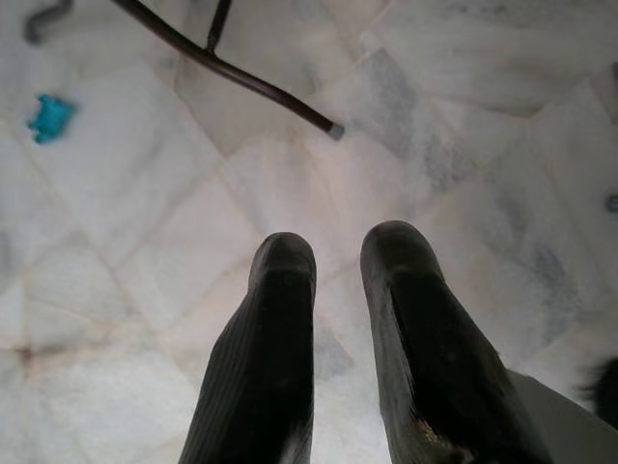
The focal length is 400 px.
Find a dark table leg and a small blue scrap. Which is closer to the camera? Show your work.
Dark table leg: at (233, 70), depth ≈ 55.6 cm
Small blue scrap: at (47, 117), depth ≈ 80.1 cm
Comparison: 55.6 < 80.1
Answer: dark table leg
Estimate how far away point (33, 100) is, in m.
0.819
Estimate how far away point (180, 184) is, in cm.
72.1
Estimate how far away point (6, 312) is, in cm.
75.9
